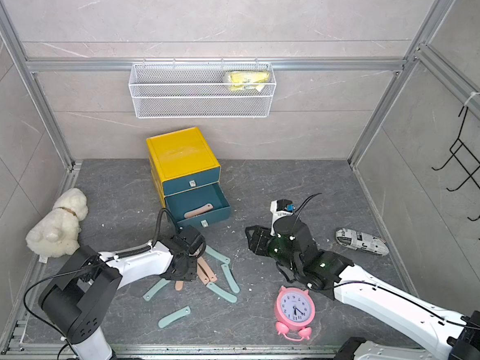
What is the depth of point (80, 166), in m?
1.23
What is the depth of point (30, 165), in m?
1.00
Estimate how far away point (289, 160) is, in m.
1.24
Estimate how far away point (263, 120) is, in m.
1.11
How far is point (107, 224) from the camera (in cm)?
104.3
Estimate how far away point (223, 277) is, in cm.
91.6
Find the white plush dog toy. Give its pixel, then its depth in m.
(55, 235), 0.869 m
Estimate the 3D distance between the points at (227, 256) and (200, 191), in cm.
22.6
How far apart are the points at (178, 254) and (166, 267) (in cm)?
4.2
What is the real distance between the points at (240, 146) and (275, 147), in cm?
14.2
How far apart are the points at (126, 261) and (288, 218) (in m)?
0.34
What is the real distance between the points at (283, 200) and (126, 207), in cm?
59.2
